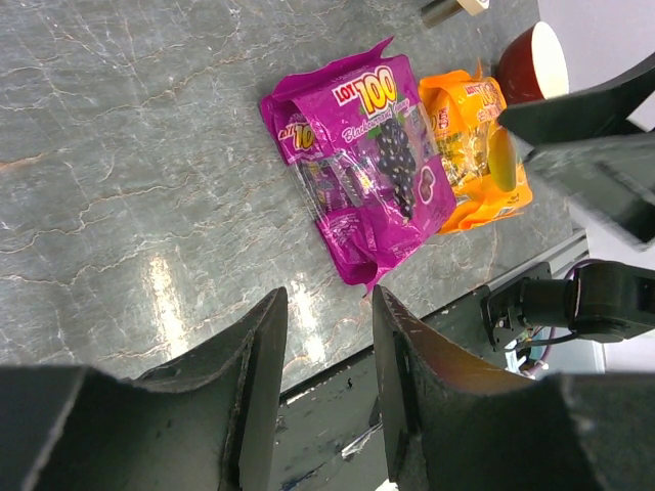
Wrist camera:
| end effector tip to the purple bag at (346, 122) distance | 7 inches. |
| left/right shift for the orange bag at (485, 171) | Right by 6 inches. |
| fingertips to the orange bag at (485, 171) along approach axis | 9 inches. |
